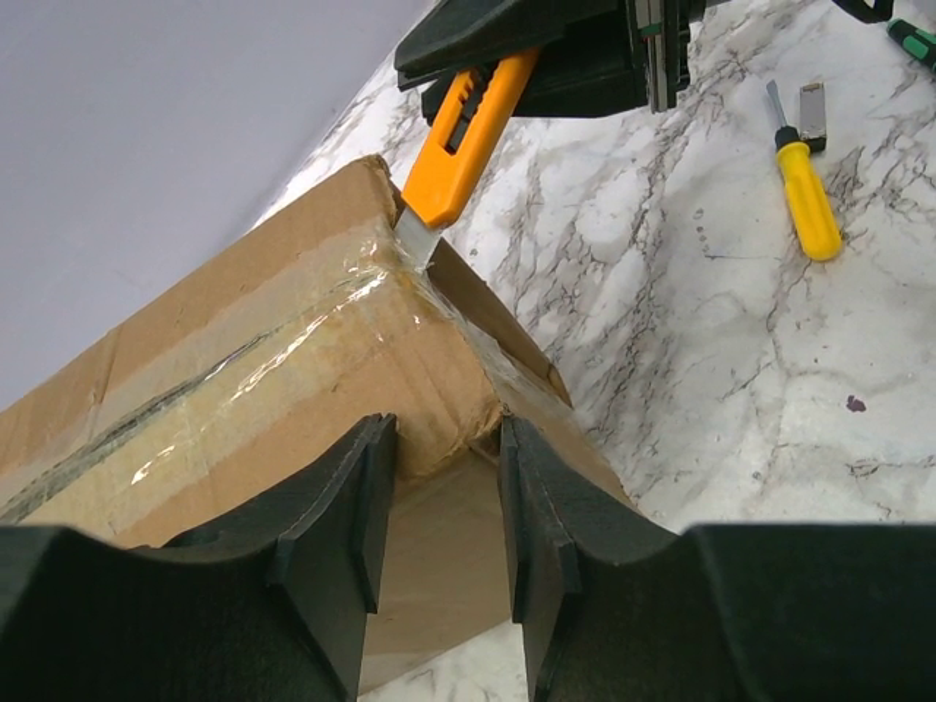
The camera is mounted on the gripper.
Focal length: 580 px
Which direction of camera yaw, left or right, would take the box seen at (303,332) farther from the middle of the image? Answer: Right
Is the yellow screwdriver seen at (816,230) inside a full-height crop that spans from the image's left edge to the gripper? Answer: No
